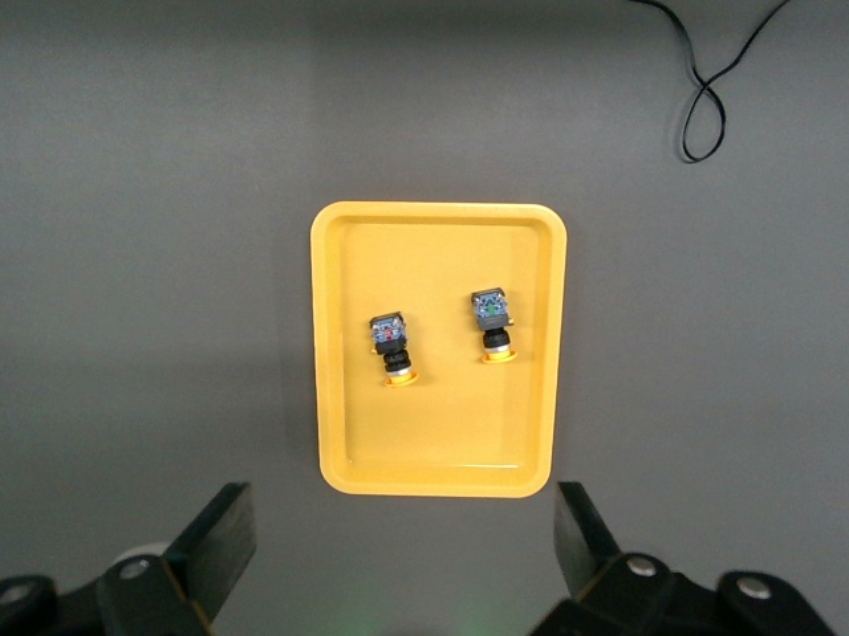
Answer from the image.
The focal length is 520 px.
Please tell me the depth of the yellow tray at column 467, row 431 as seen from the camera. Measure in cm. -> Approx. 60.7cm
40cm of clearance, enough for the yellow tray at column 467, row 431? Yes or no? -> Yes
